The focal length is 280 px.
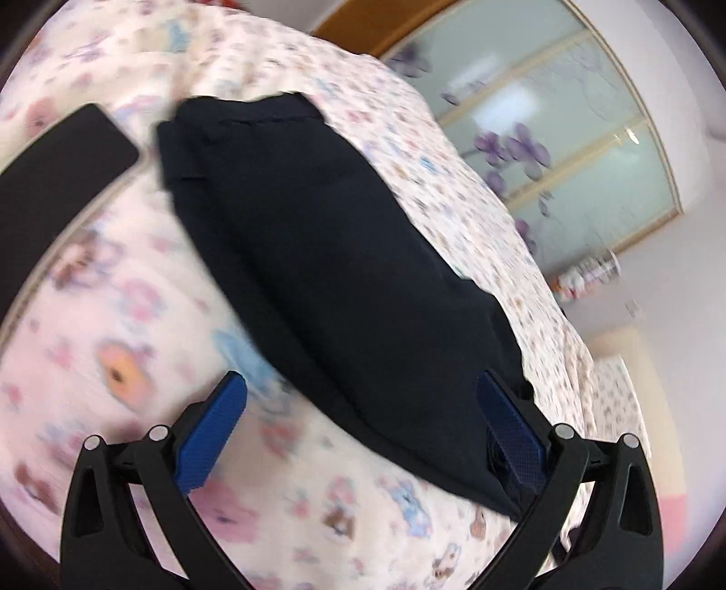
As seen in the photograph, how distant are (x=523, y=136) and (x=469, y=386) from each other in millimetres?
2198

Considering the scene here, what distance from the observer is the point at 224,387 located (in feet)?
0.293

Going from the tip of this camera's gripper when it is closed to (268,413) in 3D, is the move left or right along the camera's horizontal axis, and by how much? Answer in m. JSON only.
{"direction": "left", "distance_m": 0.040}

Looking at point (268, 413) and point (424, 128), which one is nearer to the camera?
point (268, 413)

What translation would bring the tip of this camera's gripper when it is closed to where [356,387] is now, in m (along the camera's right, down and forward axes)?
(-0.003, 0.016, 0.021)

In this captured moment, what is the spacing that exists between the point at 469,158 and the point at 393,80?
1.465 metres

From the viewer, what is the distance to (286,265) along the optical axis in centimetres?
14.7

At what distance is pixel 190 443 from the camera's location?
6.0cm

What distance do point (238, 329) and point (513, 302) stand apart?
2.000 ft

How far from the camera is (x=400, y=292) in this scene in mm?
209

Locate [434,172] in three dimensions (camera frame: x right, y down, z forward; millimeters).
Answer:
(153, -267, 543)

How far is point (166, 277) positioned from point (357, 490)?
13.6 centimetres

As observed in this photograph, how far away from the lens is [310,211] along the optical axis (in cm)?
17.2

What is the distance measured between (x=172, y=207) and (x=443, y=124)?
223.2 centimetres

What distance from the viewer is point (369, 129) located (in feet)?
1.332

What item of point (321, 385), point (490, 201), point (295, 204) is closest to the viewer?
point (321, 385)

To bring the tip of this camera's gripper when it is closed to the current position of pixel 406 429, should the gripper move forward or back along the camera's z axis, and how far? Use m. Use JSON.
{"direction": "forward", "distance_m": 0.035}

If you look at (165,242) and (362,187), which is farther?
(362,187)

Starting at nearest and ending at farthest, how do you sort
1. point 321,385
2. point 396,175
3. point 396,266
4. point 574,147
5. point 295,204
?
point 321,385
point 295,204
point 396,266
point 396,175
point 574,147

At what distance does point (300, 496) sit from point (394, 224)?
0.215 meters

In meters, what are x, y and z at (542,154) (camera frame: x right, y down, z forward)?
(1.382, -1.092, 1.611)

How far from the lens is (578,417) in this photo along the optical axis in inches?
30.00

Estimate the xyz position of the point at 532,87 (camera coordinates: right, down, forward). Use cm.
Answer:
(126.2, -156.0, 134.0)

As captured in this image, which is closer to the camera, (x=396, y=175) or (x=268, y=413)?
(x=268, y=413)

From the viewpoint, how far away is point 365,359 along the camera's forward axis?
0.165 m

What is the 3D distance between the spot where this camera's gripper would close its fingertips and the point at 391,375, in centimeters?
5.0

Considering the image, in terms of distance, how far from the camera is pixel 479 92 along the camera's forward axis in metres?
1.535
